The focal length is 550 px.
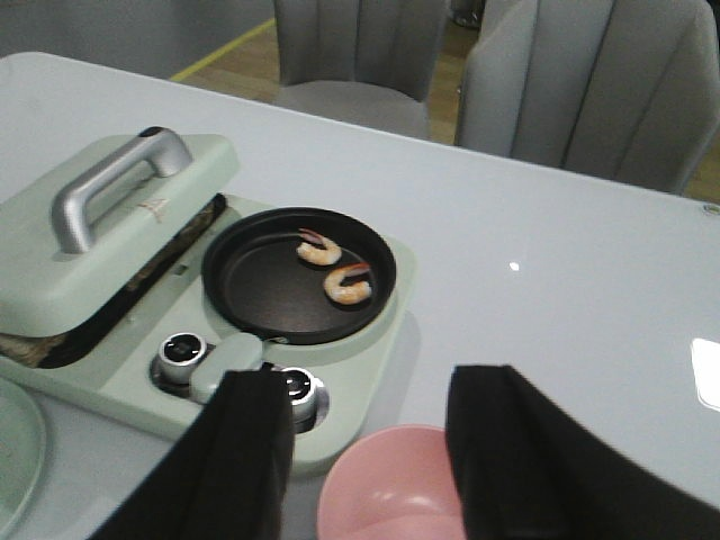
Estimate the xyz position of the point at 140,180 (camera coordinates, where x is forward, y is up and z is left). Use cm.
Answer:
(46.4, 6.4, 18.1)

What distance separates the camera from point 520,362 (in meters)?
0.509

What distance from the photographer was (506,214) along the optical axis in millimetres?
694

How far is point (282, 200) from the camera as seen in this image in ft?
2.226

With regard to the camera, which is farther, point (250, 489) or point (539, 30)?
point (539, 30)

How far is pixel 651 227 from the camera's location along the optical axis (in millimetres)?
693

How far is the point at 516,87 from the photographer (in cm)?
116.0

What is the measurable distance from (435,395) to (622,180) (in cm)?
87.3

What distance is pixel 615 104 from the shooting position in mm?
1124

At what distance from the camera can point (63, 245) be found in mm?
380

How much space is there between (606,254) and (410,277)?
281 millimetres

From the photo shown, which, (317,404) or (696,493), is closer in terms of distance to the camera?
(317,404)

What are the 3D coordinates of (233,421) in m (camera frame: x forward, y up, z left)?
(0.092, -0.027, 0.021)

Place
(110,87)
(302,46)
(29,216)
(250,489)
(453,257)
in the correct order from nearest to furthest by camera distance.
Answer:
(250,489) < (29,216) < (453,257) < (110,87) < (302,46)

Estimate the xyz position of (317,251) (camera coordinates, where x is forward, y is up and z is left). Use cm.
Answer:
(50.6, 0.5, 3.6)

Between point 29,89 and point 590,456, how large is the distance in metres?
1.004

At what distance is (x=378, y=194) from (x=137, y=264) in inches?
14.30

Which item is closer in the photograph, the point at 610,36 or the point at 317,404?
the point at 317,404

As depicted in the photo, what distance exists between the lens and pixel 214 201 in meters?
0.564

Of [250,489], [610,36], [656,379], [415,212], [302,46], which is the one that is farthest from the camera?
[302,46]

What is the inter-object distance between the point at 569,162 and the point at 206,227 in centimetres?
93.8

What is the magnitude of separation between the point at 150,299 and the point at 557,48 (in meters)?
0.998

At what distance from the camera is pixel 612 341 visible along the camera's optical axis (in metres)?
0.537
